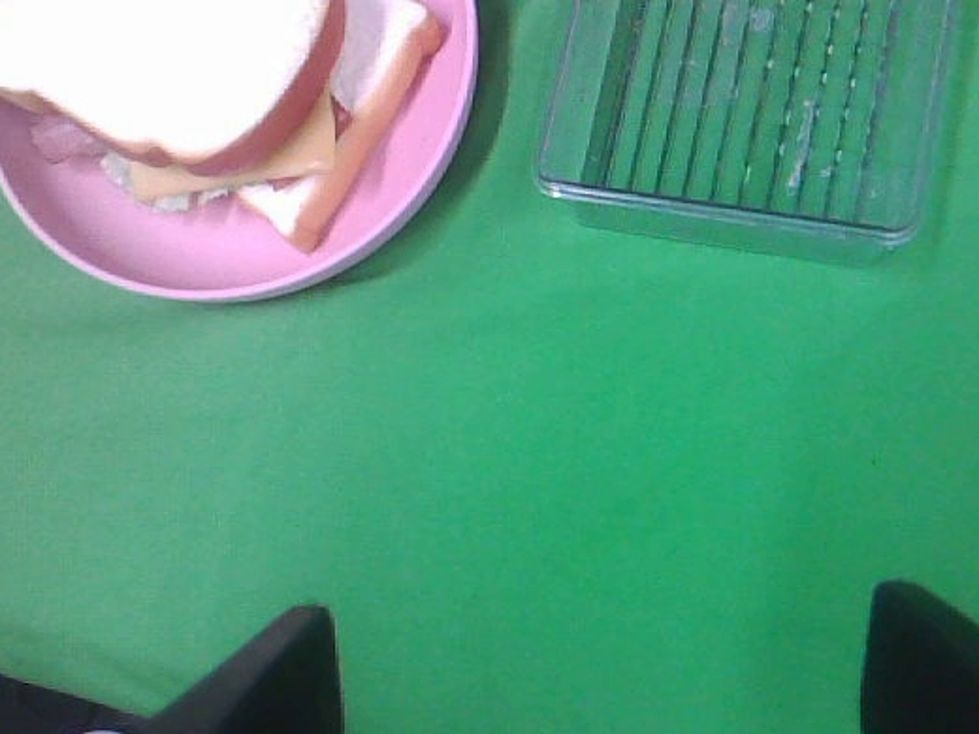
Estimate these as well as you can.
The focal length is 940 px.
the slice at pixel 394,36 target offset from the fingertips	69 millimeters left; 80 millimeters up; 305 millimeters forward
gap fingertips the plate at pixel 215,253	324 millimeters
